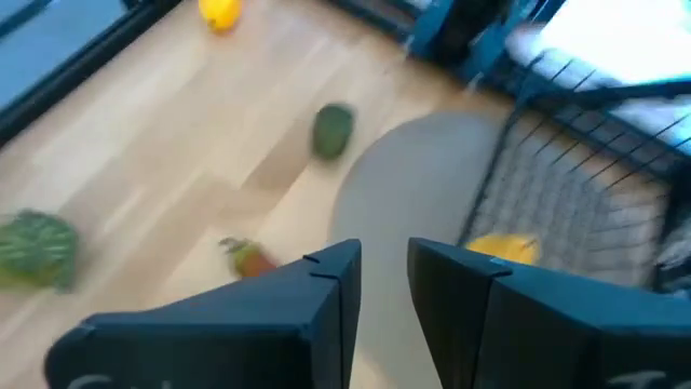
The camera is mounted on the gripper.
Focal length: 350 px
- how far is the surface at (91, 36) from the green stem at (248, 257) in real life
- 0.356m
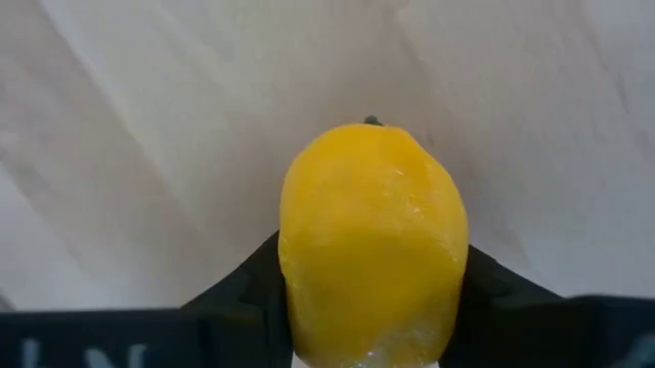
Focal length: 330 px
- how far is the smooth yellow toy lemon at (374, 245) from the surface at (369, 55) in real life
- 0.058m
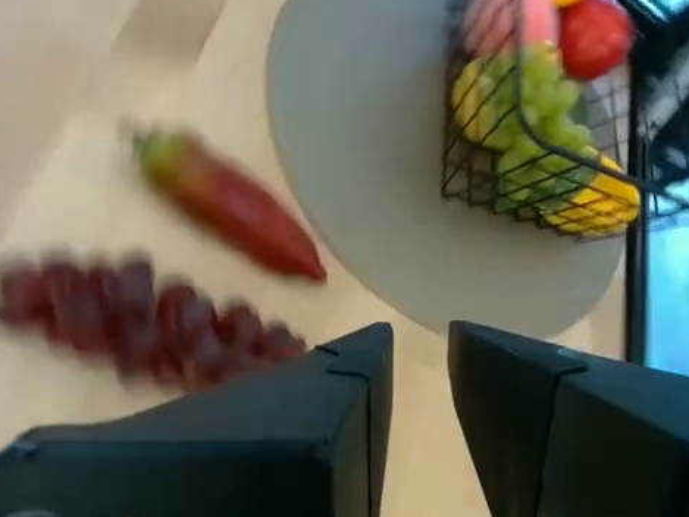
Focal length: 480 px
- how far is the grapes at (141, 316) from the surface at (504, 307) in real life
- 0.277m
